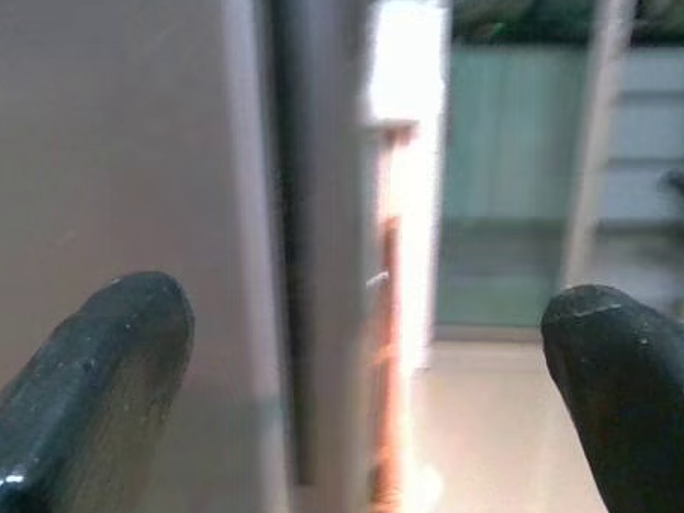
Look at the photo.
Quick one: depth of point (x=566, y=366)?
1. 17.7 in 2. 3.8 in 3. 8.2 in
2. 3.8 in
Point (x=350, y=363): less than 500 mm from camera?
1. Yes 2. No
1. Yes
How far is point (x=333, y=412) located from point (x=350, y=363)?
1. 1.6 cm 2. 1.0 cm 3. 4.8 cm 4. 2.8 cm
4. 2.8 cm
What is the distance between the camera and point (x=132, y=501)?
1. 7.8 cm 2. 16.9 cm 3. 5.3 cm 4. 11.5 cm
1. 7.8 cm
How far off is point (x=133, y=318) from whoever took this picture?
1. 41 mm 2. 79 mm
2. 79 mm
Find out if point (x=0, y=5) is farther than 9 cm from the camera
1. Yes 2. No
1. Yes
